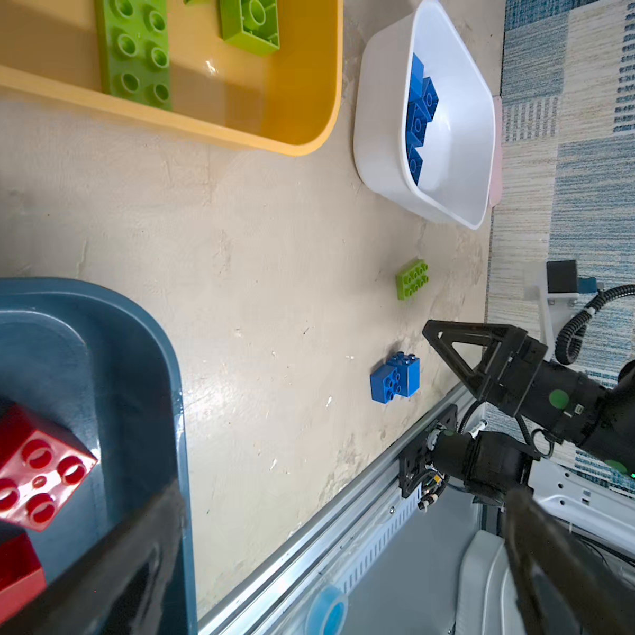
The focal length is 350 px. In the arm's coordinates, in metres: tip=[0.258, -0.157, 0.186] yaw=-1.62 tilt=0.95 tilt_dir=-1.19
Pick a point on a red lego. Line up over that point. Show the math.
Red lego: pixel (22, 486)
Where the gripper would land: (153, 404)
Error right in the image: about -0.046 m
Error up in the image: about -0.023 m
Image right, in the arm's axes = (cos(yaw), sin(yaw)) = (cos(-1.62), sin(-1.62)) = (-0.049, -0.999)
Image up, in the arm's axes = (-sin(yaw), cos(yaw)) = (0.999, -0.049)
Move = error right * image right + error up * image up = -0.046 * (-0.049, -0.999) + (-0.023) * (0.999, -0.049) = (-0.021, 0.047) m
Target = tip + move = (0.258, -0.157) + (-0.021, 0.047) = (0.237, -0.110) m
Distance to move = sqrt((-0.021)^2 + 0.047^2) = 0.051 m
Lined up already (within 0.02 m)? 0.051 >= 0.02, so no
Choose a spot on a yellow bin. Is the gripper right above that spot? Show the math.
Yellow bin: pixel (255, 102)
Where the gripper would land: (153, 404)
Error right in the image: about 0.099 m
Error up in the image: about 0.167 m
Image right, in the arm's axes = (cos(yaw), sin(yaw)) = (cos(-1.62), sin(-1.62)) = (-0.049, -0.999)
Image up, in the arm's axes = (-sin(yaw), cos(yaw)) = (0.999, -0.049)
Move = error right * image right + error up * image up = 0.099 * (-0.049, -0.999) + 0.167 * (0.999, -0.049) = (0.162, -0.107) m
Target = tip + move = (0.258, -0.157) + (0.162, -0.107) = (0.420, -0.264) m
Distance to move = sqrt(0.162^2 + (-0.107)^2) = 0.194 m
Lined up (within 0.02 m)? 0.194 >= 0.02, so no
